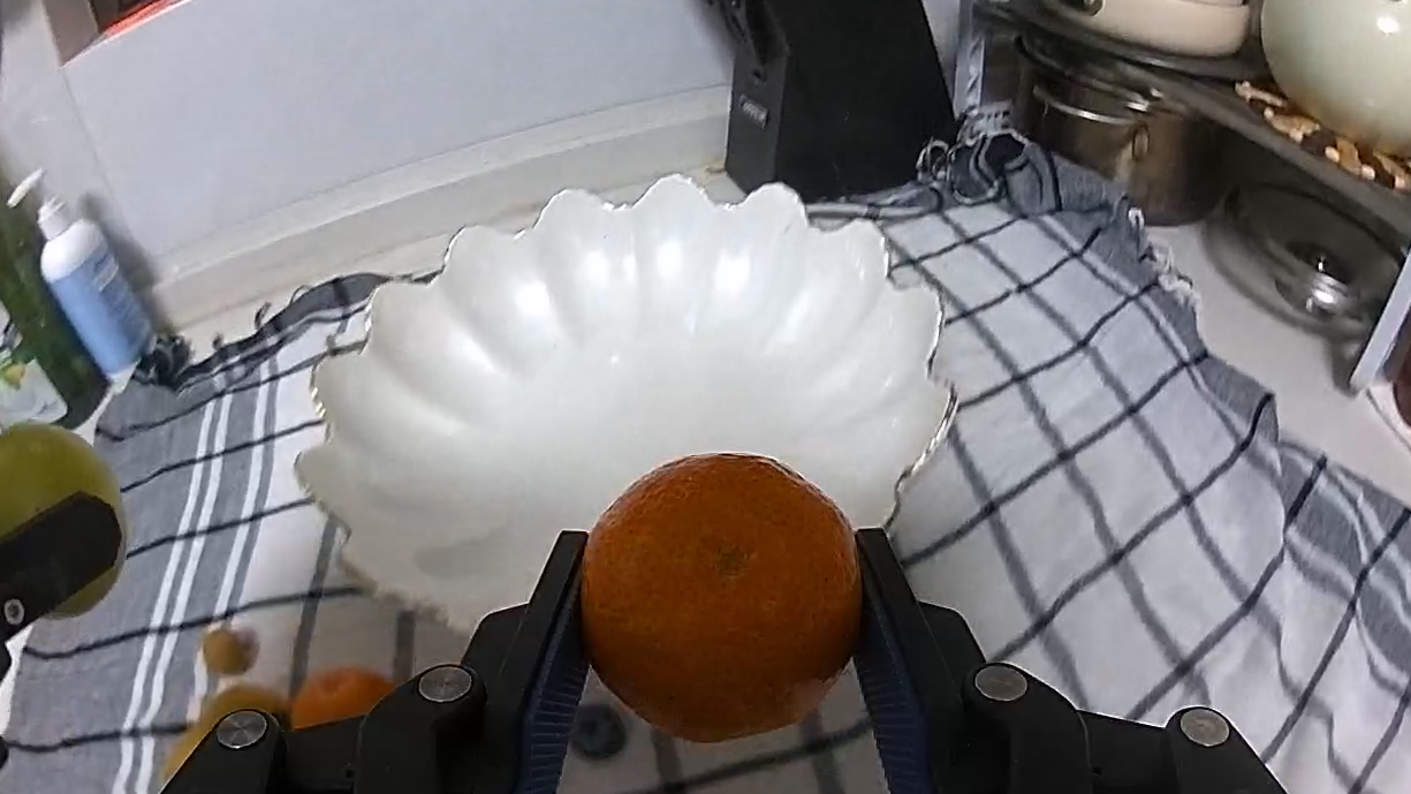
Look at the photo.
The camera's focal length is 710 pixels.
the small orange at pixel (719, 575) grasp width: 0.040 meters
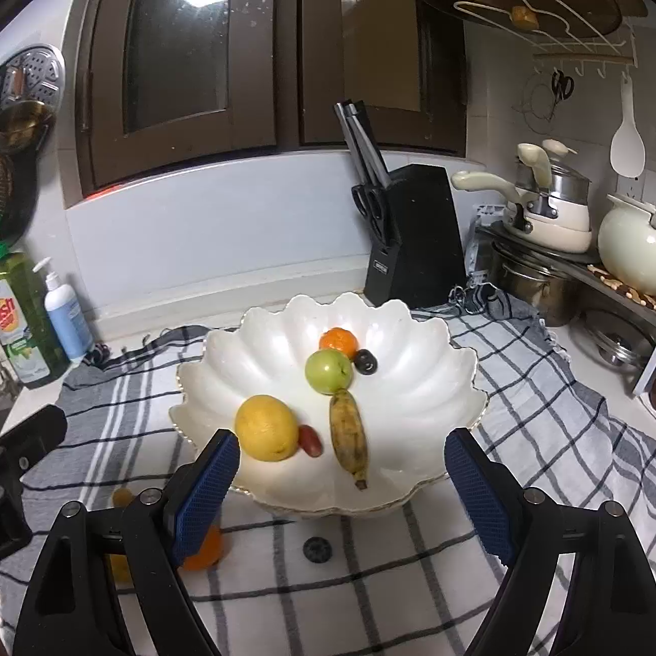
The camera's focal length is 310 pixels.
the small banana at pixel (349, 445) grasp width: 0.028 meters
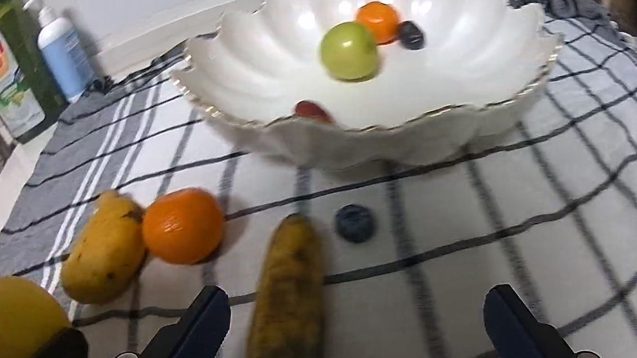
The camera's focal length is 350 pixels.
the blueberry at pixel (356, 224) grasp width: 0.020 meters
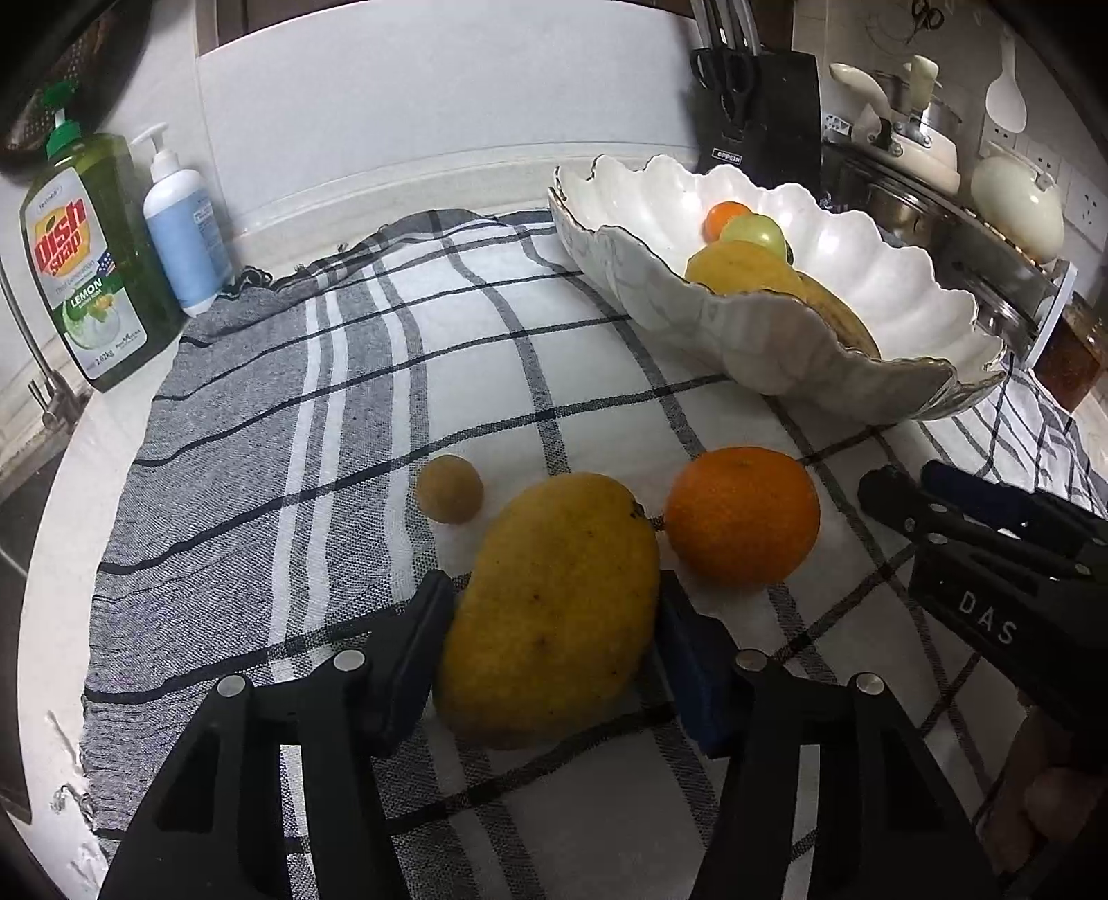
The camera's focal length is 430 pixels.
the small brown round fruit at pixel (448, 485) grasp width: 0.022 meters
